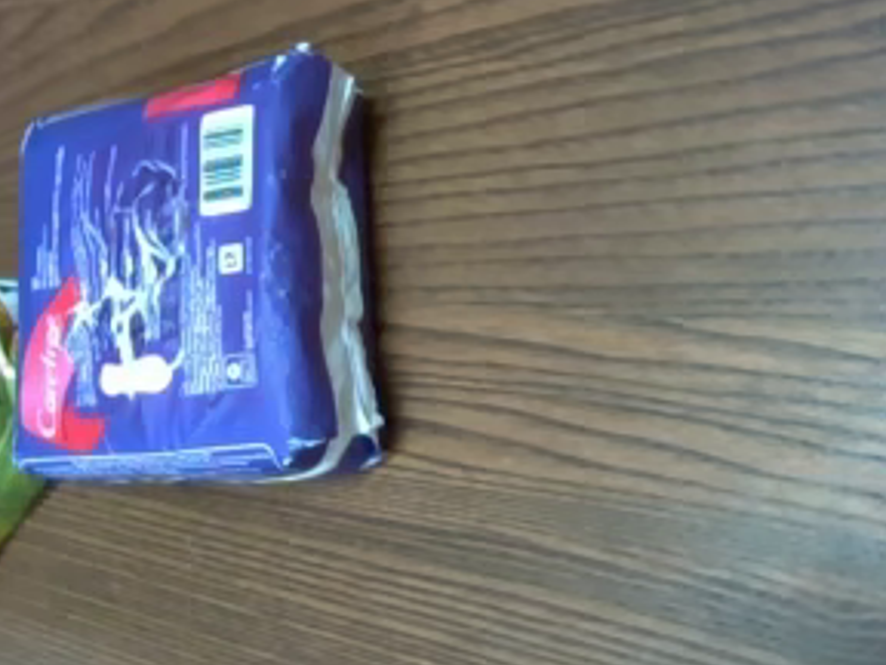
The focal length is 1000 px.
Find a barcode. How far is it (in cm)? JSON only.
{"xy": [229, 124], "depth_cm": 30.3}
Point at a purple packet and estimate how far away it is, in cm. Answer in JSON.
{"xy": [195, 189], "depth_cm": 30.6}
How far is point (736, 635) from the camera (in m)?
0.28
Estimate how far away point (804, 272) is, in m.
0.28
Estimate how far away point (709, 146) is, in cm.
29.2
